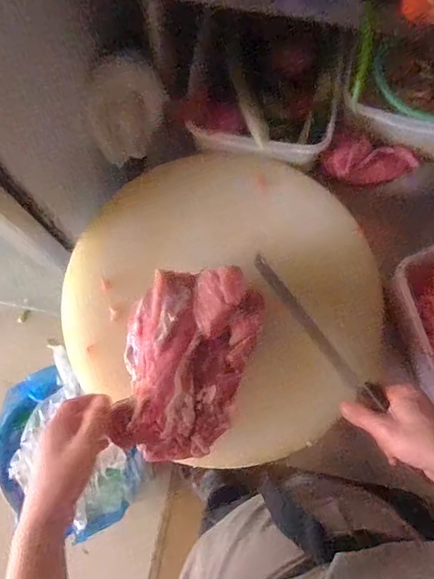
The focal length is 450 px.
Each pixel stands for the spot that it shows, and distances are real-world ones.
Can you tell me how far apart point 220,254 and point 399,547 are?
41.2cm

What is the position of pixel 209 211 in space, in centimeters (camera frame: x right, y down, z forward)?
(-1.1, -11.3, 65.6)

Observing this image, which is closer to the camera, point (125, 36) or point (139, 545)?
point (125, 36)

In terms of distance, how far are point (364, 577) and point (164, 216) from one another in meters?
0.481

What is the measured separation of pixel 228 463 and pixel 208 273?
0.233m

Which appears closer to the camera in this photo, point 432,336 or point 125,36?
point 432,336

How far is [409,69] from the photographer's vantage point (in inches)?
25.39

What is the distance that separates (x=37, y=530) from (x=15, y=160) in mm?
501

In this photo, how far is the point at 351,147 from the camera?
0.647 metres

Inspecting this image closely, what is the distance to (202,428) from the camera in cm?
50.9

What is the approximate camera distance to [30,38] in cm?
60.8

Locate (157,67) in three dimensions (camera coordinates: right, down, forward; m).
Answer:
(-0.084, -0.316, 0.642)

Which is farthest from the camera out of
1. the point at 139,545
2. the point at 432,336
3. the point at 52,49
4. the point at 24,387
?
the point at 139,545

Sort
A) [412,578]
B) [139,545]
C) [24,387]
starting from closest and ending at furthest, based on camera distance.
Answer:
[412,578] → [24,387] → [139,545]

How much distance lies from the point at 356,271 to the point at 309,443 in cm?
24.1

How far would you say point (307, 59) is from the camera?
0.606 meters

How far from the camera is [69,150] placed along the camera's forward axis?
682 mm

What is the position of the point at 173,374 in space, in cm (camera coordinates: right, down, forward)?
(-5.0, 9.6, 51.0)

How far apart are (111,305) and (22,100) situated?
320 millimetres

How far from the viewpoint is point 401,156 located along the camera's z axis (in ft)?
2.166

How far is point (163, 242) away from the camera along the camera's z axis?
643mm

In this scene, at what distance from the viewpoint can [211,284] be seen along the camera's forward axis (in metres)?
0.541

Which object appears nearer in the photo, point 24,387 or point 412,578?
point 412,578
